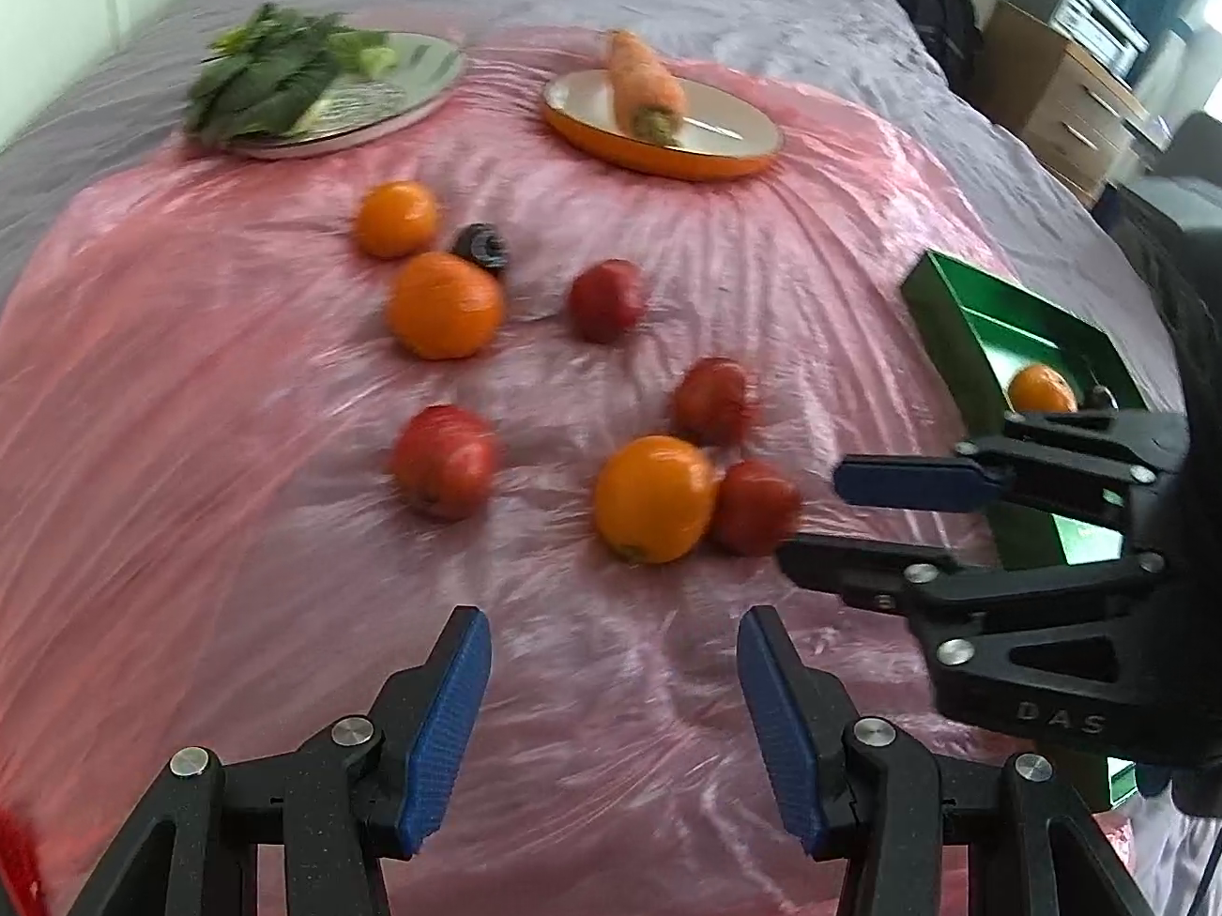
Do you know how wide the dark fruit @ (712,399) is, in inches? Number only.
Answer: 1.2
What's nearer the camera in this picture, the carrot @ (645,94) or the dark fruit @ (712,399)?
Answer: dark fruit
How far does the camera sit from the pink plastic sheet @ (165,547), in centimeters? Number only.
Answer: 14.4
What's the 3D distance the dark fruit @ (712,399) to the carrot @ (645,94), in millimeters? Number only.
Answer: 231
